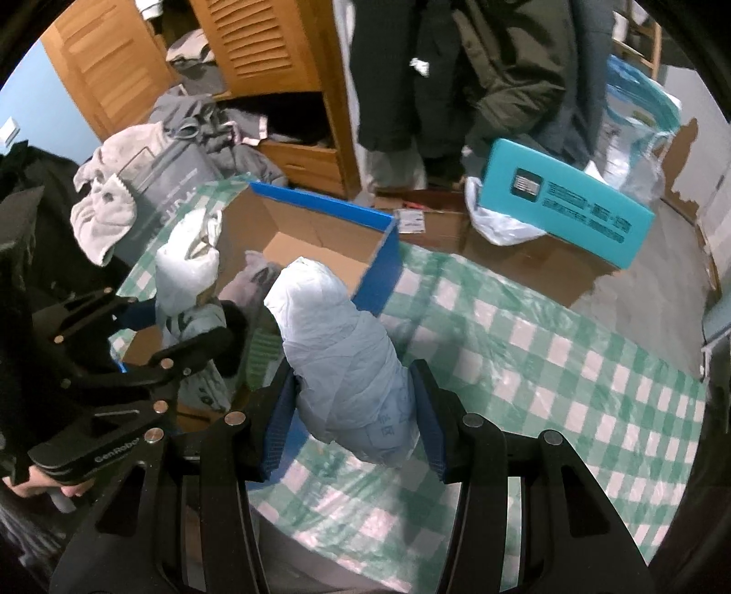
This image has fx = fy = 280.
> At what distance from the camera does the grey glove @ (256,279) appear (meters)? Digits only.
0.33
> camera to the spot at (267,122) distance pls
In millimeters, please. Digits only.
869
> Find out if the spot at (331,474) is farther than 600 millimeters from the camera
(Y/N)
N
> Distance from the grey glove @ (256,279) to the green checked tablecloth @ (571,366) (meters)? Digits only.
0.41
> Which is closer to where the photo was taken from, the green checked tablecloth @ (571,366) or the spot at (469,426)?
spot at (469,426)
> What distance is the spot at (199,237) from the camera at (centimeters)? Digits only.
15
